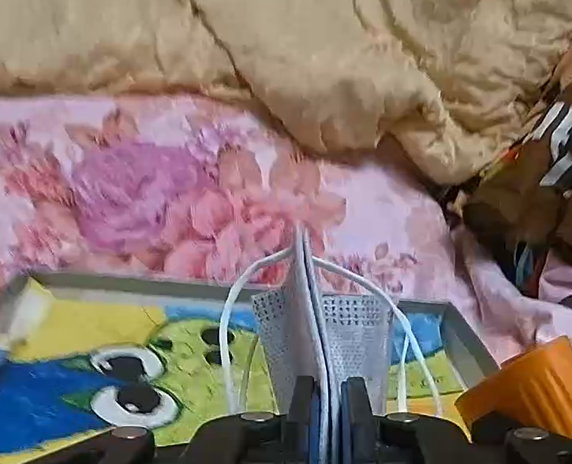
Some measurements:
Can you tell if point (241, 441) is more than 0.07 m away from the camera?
Yes.
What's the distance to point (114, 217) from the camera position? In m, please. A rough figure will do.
0.51 m.
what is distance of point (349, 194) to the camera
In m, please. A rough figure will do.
0.59 m.
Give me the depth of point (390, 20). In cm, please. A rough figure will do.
74 cm.
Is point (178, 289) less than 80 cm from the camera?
Yes.
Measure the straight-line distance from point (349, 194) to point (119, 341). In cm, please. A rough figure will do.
28 cm.
